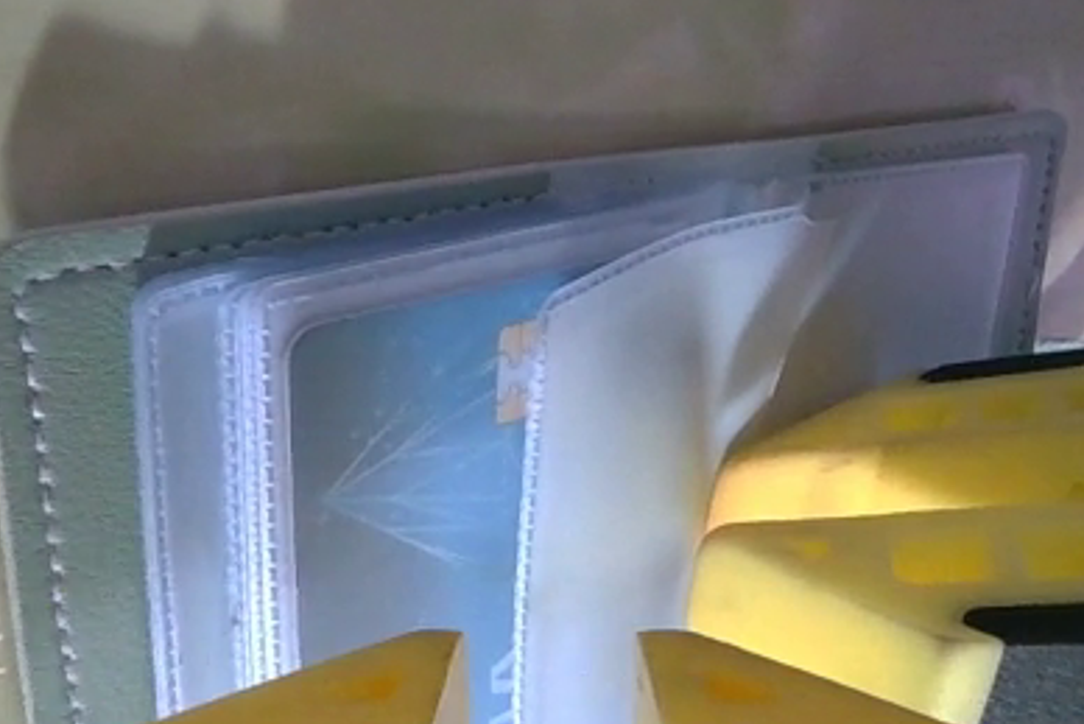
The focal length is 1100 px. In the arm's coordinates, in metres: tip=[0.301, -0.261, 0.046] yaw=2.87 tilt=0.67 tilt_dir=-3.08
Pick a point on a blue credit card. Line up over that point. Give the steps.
Blue credit card: at (384, 471)
Spot straight below the gripper: (424, 513)
Gap right in the picture ≈ -0.004 m
Gap up in the picture ≈ 0.006 m
Picture right, in the arm's axes = (cos(yaw), sin(yaw)) = (cos(2.87), sin(2.87)) = (-0.963, 0.268)
Picture up, in the arm's axes = (-sin(yaw), cos(yaw)) = (-0.268, -0.963)
Move = gap right × picture right + gap up × picture up = -0.004 × (-0.963, 0.268) + 0.006 × (-0.268, -0.963) = (0.002, -0.007) m
Goal = tip + move = (0.301, -0.261) + (0.002, -0.007) = (0.303, -0.268) m
Length of the move = √(0.002² + (-0.007)²) = 0.007 m
Lined up already (within 0.02 m)? 0.007 < 0.02, so yes
